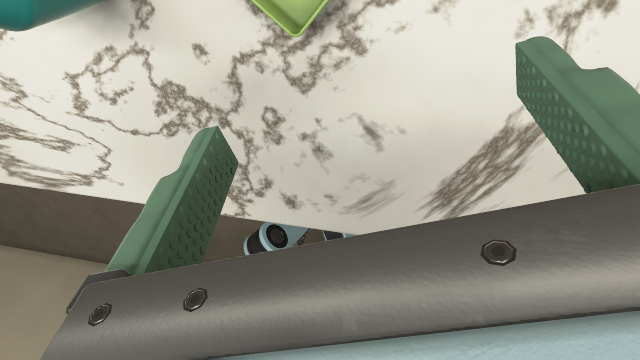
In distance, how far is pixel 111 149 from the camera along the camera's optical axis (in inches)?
19.26

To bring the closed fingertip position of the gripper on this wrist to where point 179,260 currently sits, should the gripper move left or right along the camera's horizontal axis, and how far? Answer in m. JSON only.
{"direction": "left", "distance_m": 0.056}

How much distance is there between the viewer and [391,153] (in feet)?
1.335

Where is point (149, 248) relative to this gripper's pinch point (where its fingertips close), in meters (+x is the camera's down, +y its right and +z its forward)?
(0.045, -0.062, -0.041)

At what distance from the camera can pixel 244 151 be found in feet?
1.464

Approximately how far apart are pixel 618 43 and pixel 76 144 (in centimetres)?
57.7

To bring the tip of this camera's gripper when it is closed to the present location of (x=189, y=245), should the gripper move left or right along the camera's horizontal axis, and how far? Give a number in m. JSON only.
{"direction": "left", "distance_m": 0.055}

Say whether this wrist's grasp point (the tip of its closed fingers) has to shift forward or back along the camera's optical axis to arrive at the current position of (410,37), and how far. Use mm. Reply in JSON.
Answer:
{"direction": "forward", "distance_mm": 186}

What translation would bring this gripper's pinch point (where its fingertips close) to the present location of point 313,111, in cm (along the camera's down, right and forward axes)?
(-4.3, -2.2, 24.8)

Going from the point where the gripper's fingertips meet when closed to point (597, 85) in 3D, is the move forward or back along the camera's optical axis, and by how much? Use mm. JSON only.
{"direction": "back", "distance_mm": 52}

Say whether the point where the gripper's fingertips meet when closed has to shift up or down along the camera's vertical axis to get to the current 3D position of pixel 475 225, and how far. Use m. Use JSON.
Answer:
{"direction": "down", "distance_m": 0.034}

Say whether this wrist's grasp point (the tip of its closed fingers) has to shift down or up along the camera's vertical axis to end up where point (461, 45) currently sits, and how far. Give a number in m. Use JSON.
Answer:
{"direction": "up", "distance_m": 0.087}

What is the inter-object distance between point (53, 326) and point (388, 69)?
200.5cm

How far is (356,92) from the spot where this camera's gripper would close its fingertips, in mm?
234

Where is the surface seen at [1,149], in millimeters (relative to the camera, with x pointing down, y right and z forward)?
(-41, -432, 533)

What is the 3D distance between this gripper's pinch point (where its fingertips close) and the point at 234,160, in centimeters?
5.6

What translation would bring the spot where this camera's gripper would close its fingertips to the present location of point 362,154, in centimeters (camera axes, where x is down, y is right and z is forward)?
(0.0, 3.0, 26.5)

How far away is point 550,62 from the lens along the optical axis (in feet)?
0.372

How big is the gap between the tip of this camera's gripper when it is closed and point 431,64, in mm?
225

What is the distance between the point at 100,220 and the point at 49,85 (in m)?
1.582
